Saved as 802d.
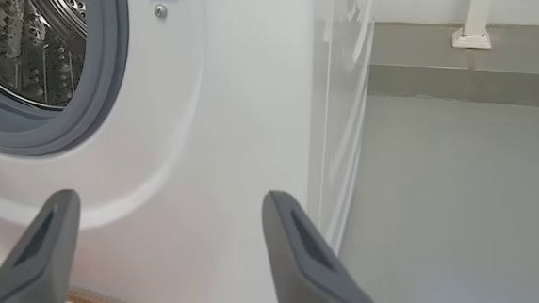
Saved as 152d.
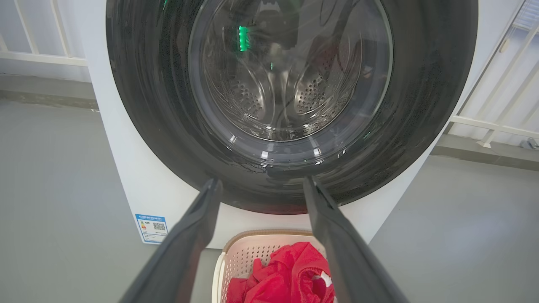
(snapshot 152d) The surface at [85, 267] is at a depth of 440 millimeters.
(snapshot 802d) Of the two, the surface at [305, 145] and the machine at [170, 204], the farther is the machine at [170, 204].
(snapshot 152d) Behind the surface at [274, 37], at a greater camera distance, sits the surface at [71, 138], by 471 millimeters.
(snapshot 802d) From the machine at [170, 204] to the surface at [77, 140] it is 102 millimeters.
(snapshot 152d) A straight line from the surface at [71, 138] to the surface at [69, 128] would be 96 millimeters long.
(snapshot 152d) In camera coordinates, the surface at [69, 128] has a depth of 813 millimeters.
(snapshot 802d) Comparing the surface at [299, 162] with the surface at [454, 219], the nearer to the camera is the surface at [299, 162].
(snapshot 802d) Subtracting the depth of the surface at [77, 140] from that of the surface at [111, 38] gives -70 millimeters.
